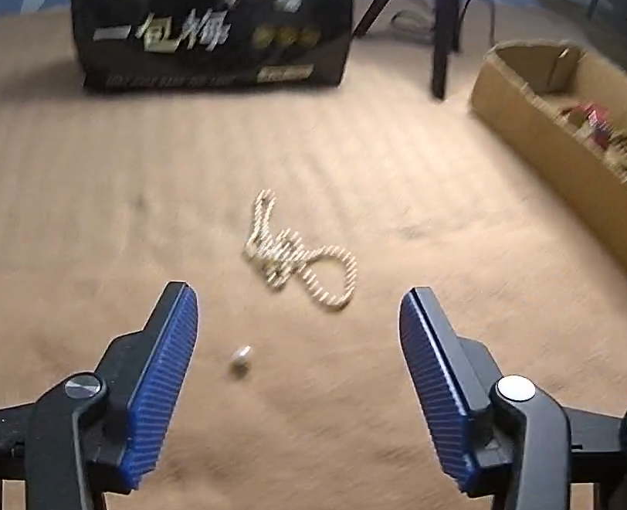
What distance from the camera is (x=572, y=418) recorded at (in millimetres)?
77

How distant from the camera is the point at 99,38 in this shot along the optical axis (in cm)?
32.4

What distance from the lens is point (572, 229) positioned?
0.330m

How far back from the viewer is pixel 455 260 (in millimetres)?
298

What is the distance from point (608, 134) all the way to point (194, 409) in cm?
36.0

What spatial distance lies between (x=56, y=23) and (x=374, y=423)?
50.0 cm

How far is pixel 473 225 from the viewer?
32.0 cm

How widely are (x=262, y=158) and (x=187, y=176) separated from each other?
56mm

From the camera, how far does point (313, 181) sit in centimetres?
32.8

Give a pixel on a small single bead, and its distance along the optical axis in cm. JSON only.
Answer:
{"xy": [239, 359], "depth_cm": 23.8}

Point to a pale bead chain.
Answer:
[296, 255]

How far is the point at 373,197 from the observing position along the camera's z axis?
1.067 ft

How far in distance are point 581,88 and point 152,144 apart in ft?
1.457

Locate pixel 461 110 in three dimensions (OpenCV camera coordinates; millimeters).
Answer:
(140, -132, 418)

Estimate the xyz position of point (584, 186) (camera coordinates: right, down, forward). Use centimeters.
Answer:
(20.6, -4.4, 31.7)

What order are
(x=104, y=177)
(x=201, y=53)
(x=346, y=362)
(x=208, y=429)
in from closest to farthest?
(x=208, y=429), (x=346, y=362), (x=104, y=177), (x=201, y=53)

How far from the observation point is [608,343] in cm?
26.8

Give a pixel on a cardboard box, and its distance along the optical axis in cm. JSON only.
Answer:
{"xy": [611, 167], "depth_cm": 28.4}

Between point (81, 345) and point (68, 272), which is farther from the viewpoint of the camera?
point (68, 272)

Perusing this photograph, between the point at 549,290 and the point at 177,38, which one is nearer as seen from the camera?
the point at 549,290
